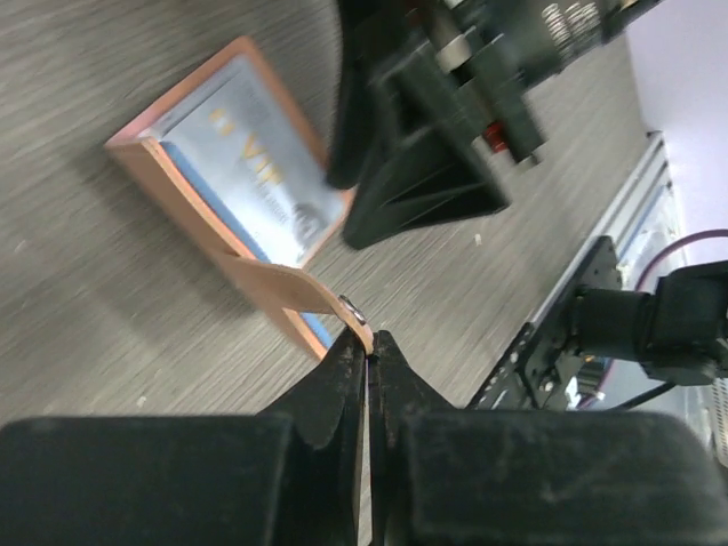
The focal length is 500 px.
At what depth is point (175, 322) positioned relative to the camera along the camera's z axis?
0.221 meters

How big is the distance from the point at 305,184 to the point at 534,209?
0.789ft

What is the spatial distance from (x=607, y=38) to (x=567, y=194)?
0.307 metres

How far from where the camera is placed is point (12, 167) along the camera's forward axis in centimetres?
17.9

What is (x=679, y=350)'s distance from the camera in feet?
1.186

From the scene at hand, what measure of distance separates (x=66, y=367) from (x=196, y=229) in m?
0.073

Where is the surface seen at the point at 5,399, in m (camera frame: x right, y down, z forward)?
(-0.131, 0.046, 0.180)

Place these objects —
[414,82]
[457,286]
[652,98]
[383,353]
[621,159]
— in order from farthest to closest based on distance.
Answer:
[652,98] → [621,159] → [457,286] → [414,82] → [383,353]

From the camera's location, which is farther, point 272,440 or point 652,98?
point 652,98

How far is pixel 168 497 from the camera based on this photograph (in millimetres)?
31

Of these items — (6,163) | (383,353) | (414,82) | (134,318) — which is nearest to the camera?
(383,353)

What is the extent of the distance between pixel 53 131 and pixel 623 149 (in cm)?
54.1

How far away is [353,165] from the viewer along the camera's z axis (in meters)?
0.244

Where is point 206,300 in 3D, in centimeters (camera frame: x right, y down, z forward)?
(-7.3, 1.3, 22.9)

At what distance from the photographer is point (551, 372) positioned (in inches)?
16.71

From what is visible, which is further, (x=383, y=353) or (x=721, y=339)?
(x=721, y=339)

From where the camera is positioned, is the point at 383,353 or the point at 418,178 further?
the point at 418,178

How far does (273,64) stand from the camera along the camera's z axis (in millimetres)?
247

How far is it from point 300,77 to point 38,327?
168mm

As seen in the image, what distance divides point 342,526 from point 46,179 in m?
0.182

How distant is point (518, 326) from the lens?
408mm

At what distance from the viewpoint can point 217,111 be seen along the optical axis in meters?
0.222

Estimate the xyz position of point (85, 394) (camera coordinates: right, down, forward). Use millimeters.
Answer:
(-112, 49, 198)
